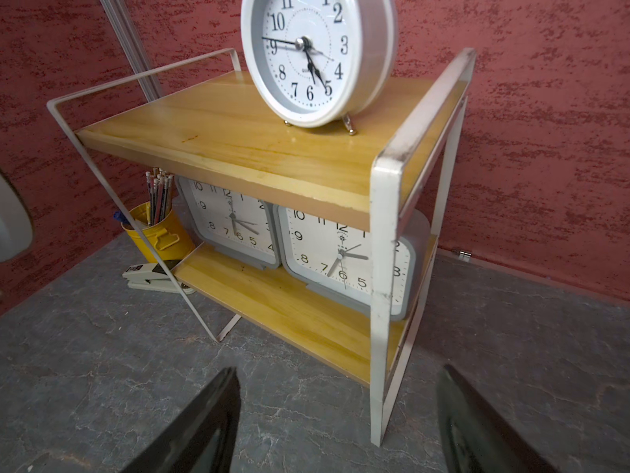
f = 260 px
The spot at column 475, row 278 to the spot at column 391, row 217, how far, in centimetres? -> 46.1 cm
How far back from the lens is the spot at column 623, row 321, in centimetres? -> 38.0 cm
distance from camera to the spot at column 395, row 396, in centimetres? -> 35.9 cm
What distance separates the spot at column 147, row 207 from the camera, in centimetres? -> 52.8 cm
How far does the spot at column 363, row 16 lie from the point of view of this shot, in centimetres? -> 12.4 cm
